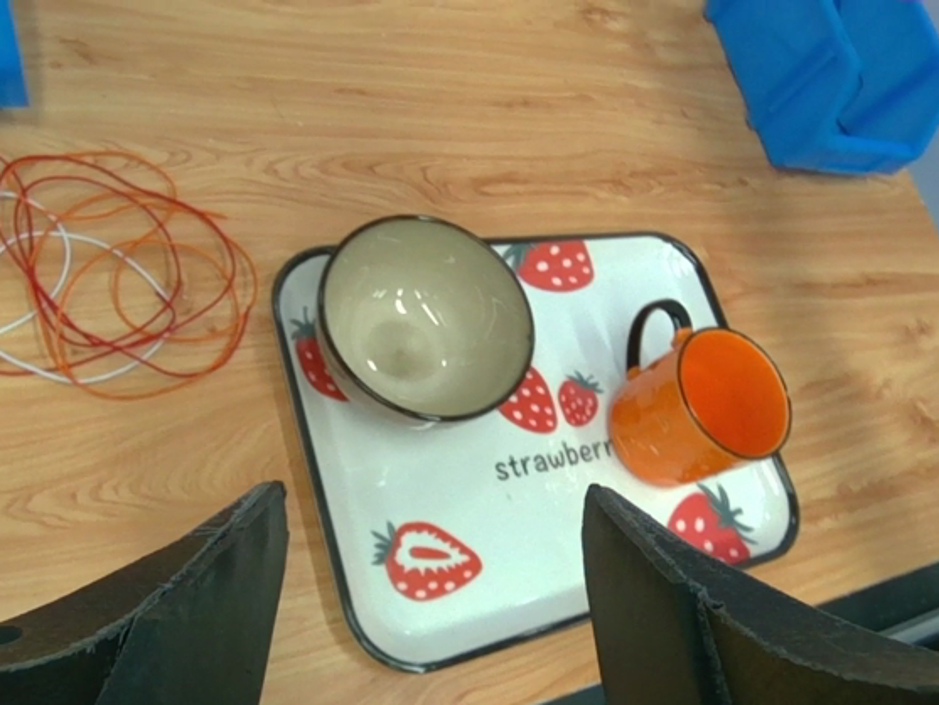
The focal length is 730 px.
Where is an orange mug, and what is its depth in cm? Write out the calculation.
Location: (665, 425)
Edges: (627, 383), (790, 424)
Apparent size = √((790 - 627)² + (424 - 383)²) = 168 px
Actual size ≈ 10.6 cm
Distance from the camera = focal length × actual size / apparent size = 730 × 10.6 / 168 = 46.1 cm
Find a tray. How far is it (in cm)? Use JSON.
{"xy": [450, 501], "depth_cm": 45.3}
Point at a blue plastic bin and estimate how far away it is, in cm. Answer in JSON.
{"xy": [848, 83], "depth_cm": 61.6}
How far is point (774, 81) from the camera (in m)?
0.69
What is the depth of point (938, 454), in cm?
64.8
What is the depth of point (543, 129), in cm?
60.3
